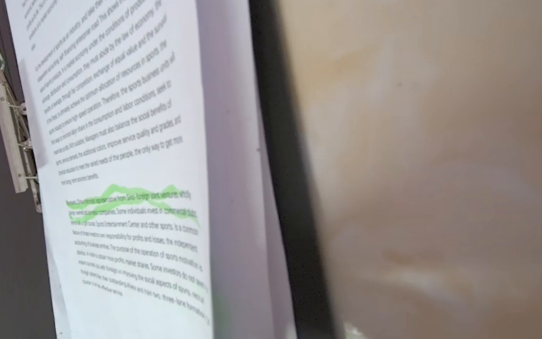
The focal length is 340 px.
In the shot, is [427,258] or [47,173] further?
[47,173]

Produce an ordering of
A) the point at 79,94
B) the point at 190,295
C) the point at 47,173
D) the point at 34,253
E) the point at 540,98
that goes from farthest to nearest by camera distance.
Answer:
the point at 34,253, the point at 47,173, the point at 79,94, the point at 190,295, the point at 540,98

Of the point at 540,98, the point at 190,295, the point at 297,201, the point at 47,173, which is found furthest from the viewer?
the point at 47,173

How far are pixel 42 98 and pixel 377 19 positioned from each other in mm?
209

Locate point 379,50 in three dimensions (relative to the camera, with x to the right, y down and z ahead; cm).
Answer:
(2.3, -2.5, 8.2)

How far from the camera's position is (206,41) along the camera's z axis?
0.104 metres

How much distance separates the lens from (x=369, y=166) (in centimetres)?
8.8

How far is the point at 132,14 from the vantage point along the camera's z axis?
4.95 inches

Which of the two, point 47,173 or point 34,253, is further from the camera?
point 34,253

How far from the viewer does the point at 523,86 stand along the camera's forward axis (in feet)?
0.228

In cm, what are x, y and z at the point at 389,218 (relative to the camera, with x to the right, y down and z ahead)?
(2.7, 1.1, 8.8)

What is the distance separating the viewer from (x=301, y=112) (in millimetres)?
96

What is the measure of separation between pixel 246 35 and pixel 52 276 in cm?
24.4

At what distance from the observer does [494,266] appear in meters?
0.077

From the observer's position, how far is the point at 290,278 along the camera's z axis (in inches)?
4.26

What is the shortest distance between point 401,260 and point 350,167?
0.92 inches

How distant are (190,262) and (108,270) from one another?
0.271 feet

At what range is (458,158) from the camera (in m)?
0.077

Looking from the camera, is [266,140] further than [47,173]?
No

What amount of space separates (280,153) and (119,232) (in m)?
0.108

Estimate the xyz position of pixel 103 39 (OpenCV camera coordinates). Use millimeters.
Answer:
(-74, -54, 143)

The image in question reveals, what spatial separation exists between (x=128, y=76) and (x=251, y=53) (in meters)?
0.065

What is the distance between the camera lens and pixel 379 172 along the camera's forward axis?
0.087 meters
